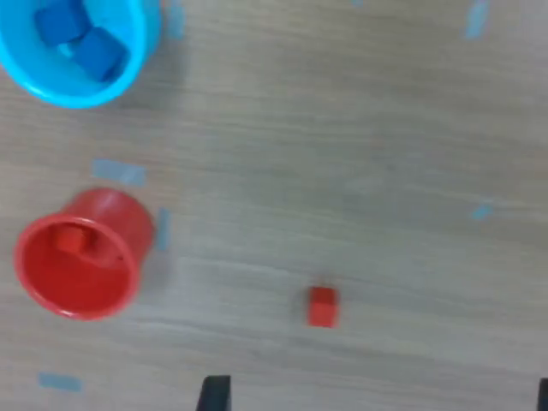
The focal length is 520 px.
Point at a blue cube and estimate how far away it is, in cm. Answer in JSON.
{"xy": [99, 53], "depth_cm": 37.3}
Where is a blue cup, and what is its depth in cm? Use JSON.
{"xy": [44, 70], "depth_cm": 35.7}
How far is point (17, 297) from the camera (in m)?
0.511
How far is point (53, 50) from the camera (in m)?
0.381
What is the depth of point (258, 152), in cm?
42.9
